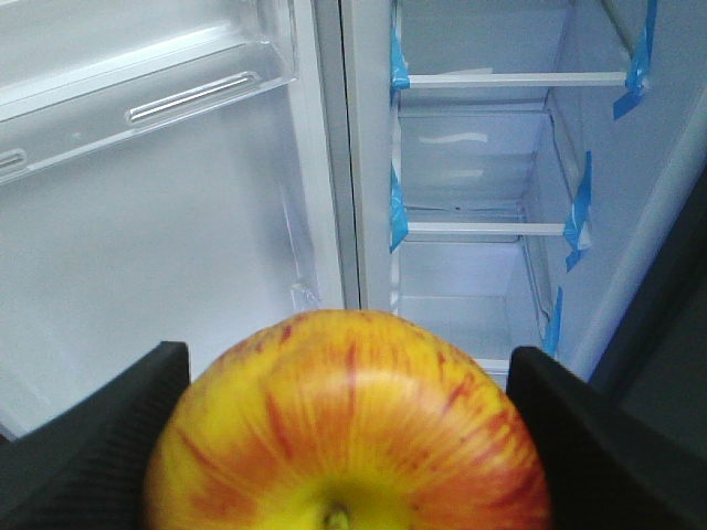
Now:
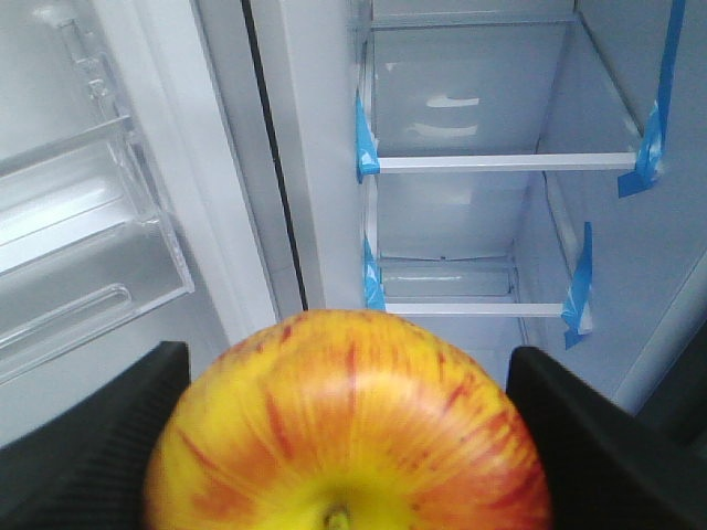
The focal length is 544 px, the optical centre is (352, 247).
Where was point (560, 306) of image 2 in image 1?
[562, 226]
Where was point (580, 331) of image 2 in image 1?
[579, 247]
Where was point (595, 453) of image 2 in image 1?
on the gripper
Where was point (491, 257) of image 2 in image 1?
[502, 208]
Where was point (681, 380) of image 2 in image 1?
[662, 267]
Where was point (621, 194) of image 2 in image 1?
[616, 117]
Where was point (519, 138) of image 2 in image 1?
[530, 89]
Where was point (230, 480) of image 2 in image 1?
moved
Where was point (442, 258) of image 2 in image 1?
[462, 208]
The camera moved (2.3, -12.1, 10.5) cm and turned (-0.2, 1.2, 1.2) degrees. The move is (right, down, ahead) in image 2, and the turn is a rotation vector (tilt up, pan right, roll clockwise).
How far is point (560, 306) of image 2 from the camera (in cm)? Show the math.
In image 1: (562, 226)
Lens distortion: small
With the camera's turn undone = (562, 226) rotated by (0.2, -1.2, -1.2) degrees = (549, 220)
Parallax in y = 220 − 306 = -86 px
Pixels from centre = 220 − 247 = -27 px
Depth = (focal length × move down − pixels from centre × move ahead) ÷ parallax = (544 × (-12.1) − (-27) × 10.5) ÷ (-86) = (-6582.4 − (-283.5)) ÷ (-86) = -6298.9 ÷ (-86) = 73.2 cm
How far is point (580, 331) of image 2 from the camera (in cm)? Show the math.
In image 1: (579, 247)
Lens distortion: small
With the camera's turn undone = (579, 247) rotated by (0.2, -1.2, -1.2) degrees = (566, 241)
Parallax in y = 241 − 331 = -90 px
Pixels from centre = 241 − 247 = -6 px
Depth = (focal length × move down − pixels from centre × move ahead) ÷ parallax = (544 × (-12.1) − (-6) × 10.5) ÷ (-90) = (-6582.4 − (-63)) ÷ (-90) = -6519.4 ÷ (-90) = 72.4 cm
